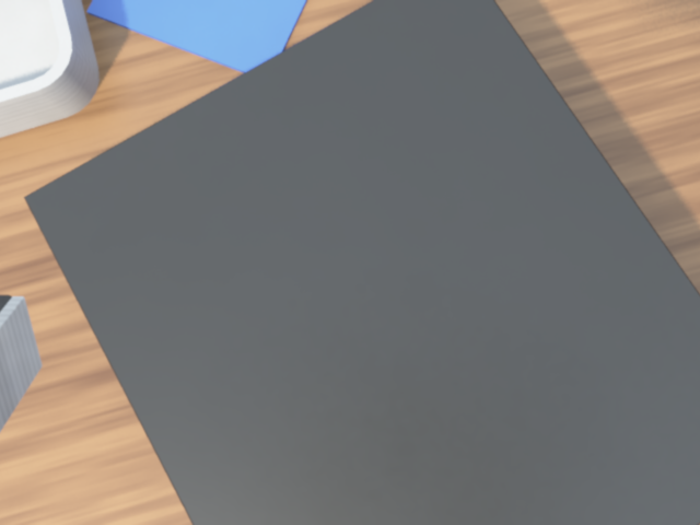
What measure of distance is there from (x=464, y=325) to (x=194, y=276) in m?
0.109

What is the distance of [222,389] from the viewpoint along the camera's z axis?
0.958 ft

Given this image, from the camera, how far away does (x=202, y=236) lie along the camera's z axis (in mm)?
305

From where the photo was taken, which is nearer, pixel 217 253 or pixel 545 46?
pixel 217 253

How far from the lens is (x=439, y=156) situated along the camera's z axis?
30.4 centimetres

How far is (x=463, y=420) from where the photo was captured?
0.928 ft

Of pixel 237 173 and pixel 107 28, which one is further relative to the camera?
pixel 107 28

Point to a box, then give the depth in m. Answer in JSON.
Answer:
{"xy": [397, 294], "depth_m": 0.294}

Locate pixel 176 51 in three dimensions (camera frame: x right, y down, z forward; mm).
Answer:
(-81, -99, 356)

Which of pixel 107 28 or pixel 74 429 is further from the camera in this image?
pixel 107 28

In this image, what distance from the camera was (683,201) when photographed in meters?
0.324

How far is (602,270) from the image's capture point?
0.951 feet

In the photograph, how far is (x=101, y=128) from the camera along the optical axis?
351 millimetres

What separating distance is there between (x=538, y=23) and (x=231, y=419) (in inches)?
8.82

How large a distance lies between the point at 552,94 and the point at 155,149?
165mm

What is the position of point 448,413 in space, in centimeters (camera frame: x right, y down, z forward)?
(3.8, 5.8, 28.4)

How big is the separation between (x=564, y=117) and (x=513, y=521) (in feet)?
0.524

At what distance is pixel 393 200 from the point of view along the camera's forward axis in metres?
0.302
